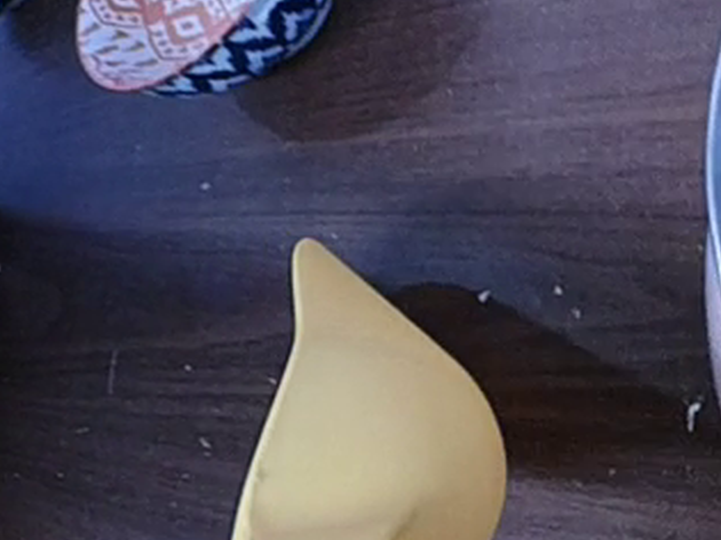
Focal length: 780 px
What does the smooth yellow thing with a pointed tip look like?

It looks like a scoop with a pouring tip.

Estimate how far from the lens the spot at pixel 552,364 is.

19.6 cm.

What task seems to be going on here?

Possibly scooping or pouring food

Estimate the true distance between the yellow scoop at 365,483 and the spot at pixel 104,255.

23.9 cm.

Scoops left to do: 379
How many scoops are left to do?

There are 379 scoops left to do.

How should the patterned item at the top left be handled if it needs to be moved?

Grip it gently by its edge and keep it level in case it holds something.

